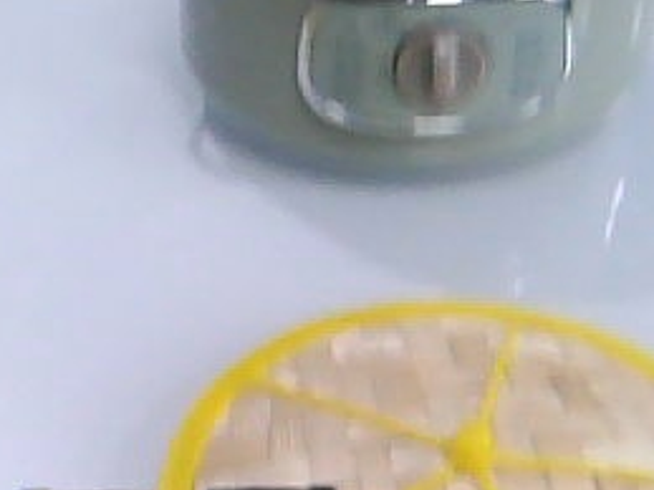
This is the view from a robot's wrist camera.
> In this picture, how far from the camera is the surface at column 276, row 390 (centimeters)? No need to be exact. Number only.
49
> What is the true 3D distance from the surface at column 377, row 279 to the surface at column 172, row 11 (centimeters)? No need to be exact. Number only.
28
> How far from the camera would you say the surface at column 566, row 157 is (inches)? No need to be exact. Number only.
26
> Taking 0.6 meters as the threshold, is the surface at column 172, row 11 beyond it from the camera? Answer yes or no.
yes
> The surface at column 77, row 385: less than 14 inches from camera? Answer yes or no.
no
